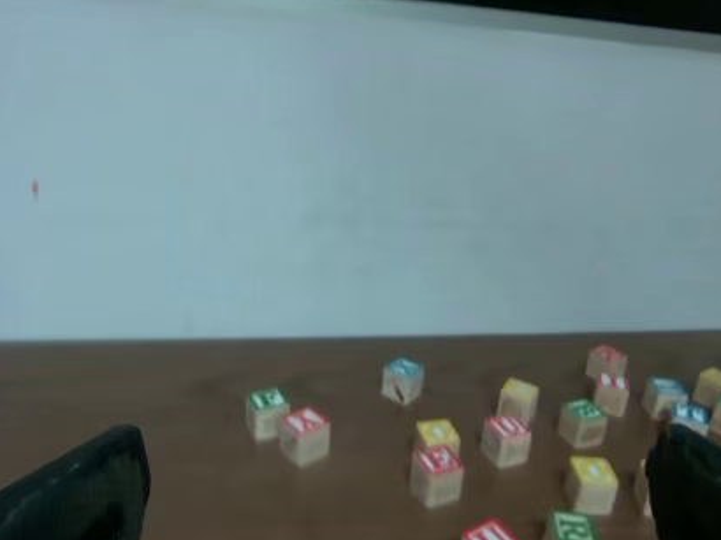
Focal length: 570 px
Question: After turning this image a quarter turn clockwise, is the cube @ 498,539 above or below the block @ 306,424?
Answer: below

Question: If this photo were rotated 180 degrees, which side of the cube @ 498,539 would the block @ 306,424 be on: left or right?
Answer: right

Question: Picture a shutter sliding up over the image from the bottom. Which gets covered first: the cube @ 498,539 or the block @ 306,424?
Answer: the cube

